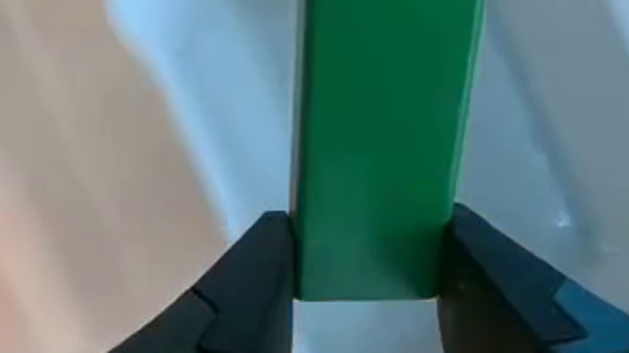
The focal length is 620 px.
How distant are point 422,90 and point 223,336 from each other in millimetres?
43

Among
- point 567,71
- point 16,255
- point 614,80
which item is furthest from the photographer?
point 16,255

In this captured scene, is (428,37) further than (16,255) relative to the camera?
No

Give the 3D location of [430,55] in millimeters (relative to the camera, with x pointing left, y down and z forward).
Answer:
(-16, -17, 84)

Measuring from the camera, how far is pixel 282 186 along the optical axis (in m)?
0.258

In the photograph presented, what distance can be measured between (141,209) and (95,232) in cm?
2.1

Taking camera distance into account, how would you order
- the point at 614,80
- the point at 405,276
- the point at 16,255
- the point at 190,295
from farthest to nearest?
1. the point at 16,255
2. the point at 614,80
3. the point at 405,276
4. the point at 190,295

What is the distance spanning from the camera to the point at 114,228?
25.7 centimetres

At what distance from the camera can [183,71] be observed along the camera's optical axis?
0.811 feet

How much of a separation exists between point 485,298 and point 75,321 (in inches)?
8.88

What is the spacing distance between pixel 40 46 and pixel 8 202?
0.216ft

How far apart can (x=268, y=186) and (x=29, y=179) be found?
99mm

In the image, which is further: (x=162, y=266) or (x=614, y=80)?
(x=162, y=266)

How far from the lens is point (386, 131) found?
0.289ft

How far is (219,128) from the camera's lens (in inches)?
9.91

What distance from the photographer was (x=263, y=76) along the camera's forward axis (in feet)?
0.831

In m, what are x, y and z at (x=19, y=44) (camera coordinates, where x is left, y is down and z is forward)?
(0.122, -0.055, 0.247)

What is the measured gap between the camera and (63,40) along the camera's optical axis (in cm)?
24.9

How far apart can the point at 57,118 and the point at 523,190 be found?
7.79 inches

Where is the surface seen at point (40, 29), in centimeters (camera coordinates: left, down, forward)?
(11.3, -6.1, 24.7)

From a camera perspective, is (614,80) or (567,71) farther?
(567,71)

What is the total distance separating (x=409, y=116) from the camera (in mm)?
87

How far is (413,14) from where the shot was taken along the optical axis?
0.267ft
